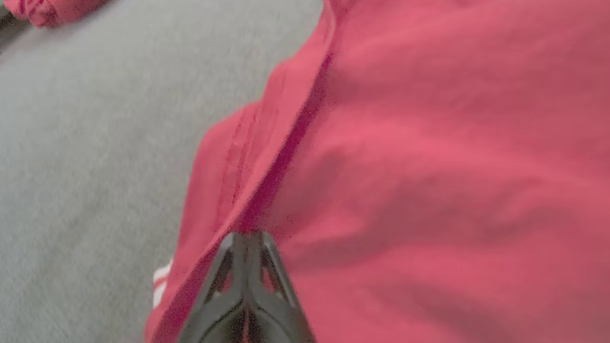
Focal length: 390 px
am i right that pixel (44, 158) is further from camera than pixel (374, 53)
[A] No [B] Yes
[B] Yes

More than 0.35 m between the camera and pixel (272, 28)?
[A] No [B] Yes
[A] No

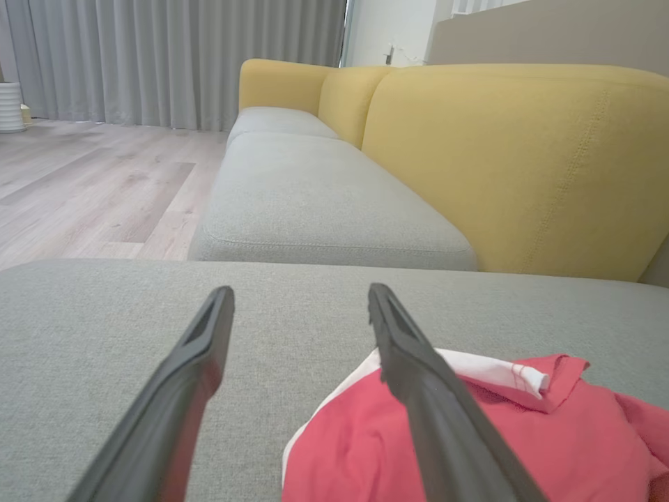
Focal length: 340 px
am i right that pixel (476, 378) is further from camera than pixel (660, 227)
[A] Yes [B] No
[B] No

More than 0.38 m between the camera and pixel (632, 24)?
[A] No [B] Yes
[B] Yes

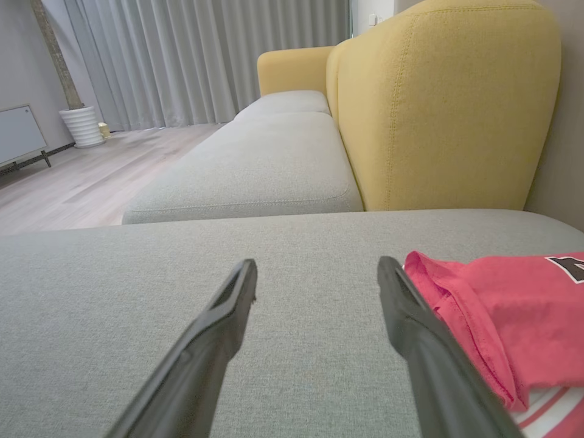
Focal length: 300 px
am i right that pixel (395, 186) is further from camera than pixel (61, 58)
[A] No [B] Yes
[A] No

More than 6 m between the camera and pixel (212, 59)?
[A] Yes [B] No
[B] No

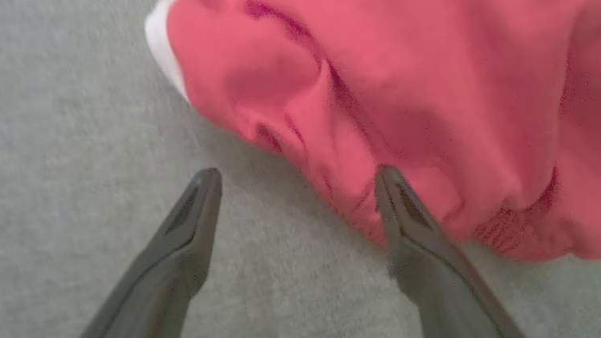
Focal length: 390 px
am i right that pixel (187, 107) is further from camera than pixel (67, 227)
[A] Yes [B] No
[A] Yes

More than 0.3 m between the camera and pixel (501, 283)?
[A] Yes [B] No
[B] No

